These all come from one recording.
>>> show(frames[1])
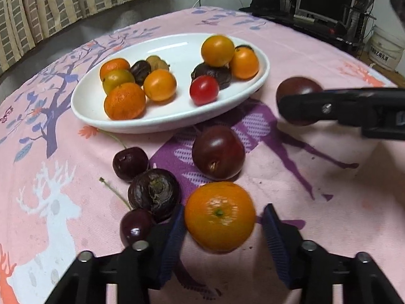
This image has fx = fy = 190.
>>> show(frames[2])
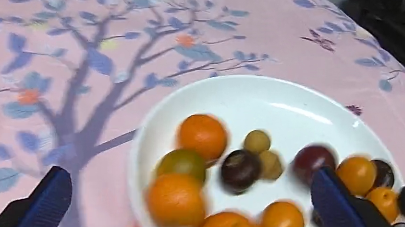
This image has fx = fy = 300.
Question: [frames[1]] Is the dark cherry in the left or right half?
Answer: left

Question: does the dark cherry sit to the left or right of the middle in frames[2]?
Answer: right

